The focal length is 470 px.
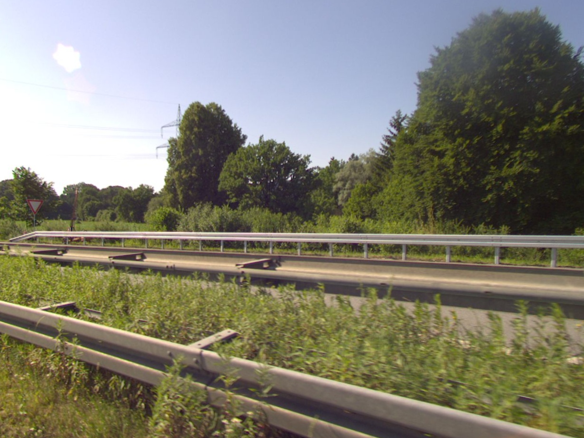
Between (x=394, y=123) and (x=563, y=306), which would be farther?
(x=394, y=123)

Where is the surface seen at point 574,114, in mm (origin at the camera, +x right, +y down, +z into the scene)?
(19983, -7233, 36657)

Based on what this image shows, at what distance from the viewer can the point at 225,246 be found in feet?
74.9

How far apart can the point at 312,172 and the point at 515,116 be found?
4245 cm

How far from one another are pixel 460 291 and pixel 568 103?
129 feet

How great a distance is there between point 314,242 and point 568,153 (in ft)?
87.6

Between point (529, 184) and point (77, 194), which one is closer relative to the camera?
point (77, 194)

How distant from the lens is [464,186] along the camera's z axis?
3825cm

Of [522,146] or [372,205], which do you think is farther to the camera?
[372,205]

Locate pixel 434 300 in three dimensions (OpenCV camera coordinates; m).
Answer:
(1.05, 0.59, 3.69)

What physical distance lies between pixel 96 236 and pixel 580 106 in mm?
35307

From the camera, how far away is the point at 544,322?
9.74 feet

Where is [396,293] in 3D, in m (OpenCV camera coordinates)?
(0.69, 0.48, 3.27)

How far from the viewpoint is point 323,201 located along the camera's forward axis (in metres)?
72.8

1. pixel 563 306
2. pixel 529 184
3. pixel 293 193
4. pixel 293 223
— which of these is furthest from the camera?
pixel 293 193

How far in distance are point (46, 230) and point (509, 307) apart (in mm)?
37043

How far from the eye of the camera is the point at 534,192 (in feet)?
121

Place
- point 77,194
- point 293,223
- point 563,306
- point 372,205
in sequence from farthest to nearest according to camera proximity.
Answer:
point 372,205, point 77,194, point 293,223, point 563,306

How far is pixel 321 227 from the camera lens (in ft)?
69.9

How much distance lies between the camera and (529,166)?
36.3m

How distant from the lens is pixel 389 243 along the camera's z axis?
616 inches

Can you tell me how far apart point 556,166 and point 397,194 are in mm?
16425

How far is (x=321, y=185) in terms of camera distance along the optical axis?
258 feet
